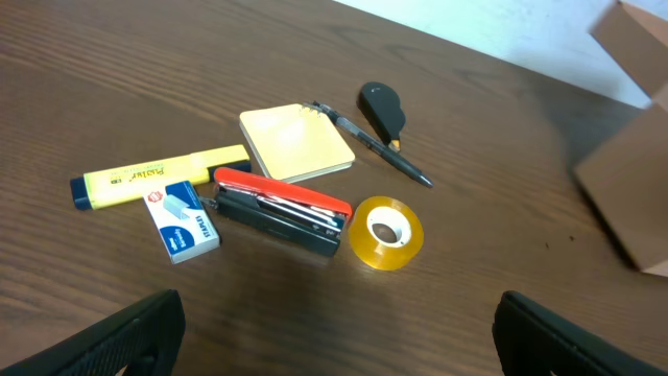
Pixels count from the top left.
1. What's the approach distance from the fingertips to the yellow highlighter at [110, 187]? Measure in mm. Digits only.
127
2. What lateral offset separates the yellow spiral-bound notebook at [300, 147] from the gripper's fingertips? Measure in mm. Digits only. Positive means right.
-31
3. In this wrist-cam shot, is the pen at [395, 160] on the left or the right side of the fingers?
right
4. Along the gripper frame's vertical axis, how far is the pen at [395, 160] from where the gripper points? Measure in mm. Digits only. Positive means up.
-46
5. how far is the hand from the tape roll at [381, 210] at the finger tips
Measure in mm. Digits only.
174
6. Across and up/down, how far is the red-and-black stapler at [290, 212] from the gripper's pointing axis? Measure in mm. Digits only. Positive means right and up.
[-32, -50]
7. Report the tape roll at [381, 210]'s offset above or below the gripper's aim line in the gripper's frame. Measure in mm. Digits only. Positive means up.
-60
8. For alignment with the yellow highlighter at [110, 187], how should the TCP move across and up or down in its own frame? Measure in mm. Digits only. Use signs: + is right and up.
[-148, -25]
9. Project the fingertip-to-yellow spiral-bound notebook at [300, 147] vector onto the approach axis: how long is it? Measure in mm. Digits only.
208
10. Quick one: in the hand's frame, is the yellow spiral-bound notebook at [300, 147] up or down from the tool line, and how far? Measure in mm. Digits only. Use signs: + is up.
-26
